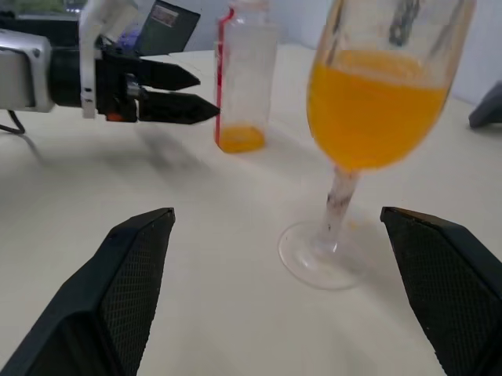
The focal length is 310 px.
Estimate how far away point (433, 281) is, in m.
0.076
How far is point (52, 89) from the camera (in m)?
0.265
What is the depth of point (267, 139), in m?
0.401
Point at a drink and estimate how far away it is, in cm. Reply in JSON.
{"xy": [375, 103], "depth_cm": 14.3}
